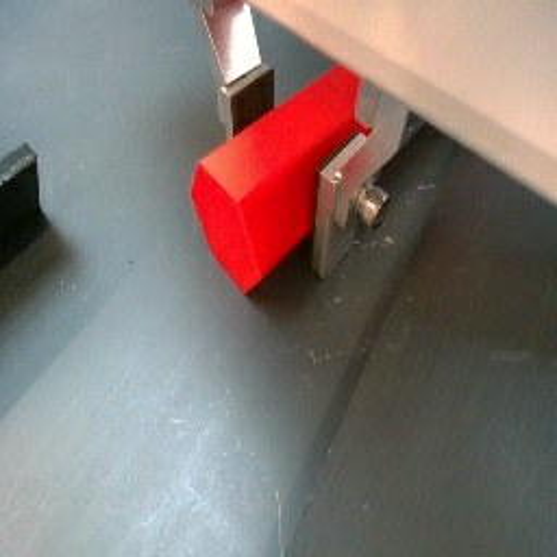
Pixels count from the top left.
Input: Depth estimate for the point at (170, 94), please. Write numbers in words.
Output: one hundred ninety-four millimetres
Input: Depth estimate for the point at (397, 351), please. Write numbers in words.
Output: one hundred two millimetres
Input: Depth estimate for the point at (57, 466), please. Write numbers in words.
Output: one hundred three millimetres
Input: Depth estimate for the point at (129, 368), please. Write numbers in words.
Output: one hundred eighteen millimetres
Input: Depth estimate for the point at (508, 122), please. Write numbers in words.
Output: sixty millimetres
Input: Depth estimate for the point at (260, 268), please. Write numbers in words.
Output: one hundred fifteen millimetres
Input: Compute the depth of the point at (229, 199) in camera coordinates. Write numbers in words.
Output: one hundred eight millimetres
